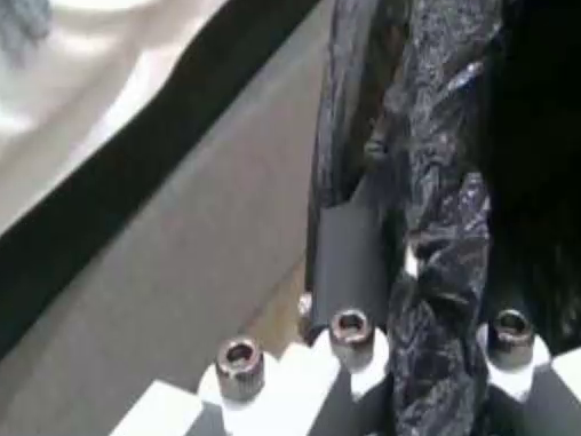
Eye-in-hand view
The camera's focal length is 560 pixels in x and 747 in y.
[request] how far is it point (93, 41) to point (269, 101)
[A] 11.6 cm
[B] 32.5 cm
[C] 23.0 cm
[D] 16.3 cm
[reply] C
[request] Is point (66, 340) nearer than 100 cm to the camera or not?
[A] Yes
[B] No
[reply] A
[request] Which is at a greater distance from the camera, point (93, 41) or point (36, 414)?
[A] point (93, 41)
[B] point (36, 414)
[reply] B
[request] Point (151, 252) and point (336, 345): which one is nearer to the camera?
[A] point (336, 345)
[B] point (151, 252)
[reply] A
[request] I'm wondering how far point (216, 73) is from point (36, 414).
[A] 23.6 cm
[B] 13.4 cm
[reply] A
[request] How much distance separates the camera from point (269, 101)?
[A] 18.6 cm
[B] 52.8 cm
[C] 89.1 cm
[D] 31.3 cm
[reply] B
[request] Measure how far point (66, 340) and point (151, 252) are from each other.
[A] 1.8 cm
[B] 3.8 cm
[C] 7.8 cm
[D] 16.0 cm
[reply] C
